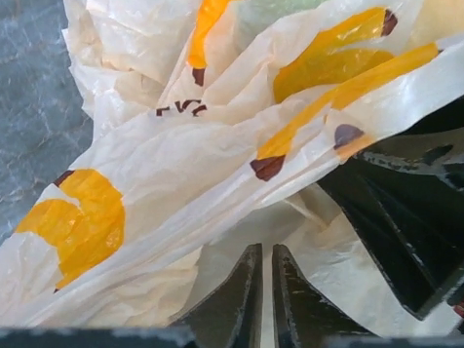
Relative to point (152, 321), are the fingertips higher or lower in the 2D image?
Higher
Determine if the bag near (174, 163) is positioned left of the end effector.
Yes
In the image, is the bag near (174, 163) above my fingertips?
Yes
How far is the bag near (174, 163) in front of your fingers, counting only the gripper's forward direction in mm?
7 millimeters
